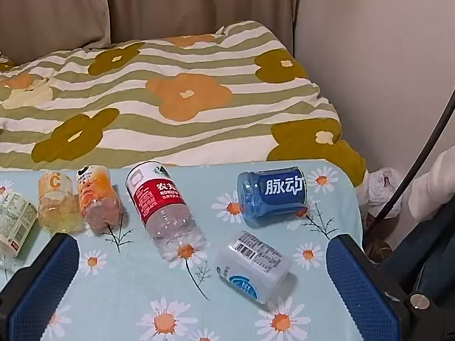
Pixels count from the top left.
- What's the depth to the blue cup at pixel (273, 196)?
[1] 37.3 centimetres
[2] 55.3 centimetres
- [1] 37.3 centimetres
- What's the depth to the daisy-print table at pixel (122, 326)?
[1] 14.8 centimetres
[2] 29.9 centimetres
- [2] 29.9 centimetres
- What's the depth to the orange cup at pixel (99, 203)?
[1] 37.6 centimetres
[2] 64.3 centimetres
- [1] 37.6 centimetres
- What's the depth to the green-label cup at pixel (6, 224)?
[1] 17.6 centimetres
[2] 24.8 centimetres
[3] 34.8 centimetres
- [3] 34.8 centimetres
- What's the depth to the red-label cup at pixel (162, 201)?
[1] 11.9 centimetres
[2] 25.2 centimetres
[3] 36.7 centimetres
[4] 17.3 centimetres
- [3] 36.7 centimetres
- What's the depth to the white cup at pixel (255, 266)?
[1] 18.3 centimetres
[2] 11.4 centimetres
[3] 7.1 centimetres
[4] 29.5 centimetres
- [4] 29.5 centimetres
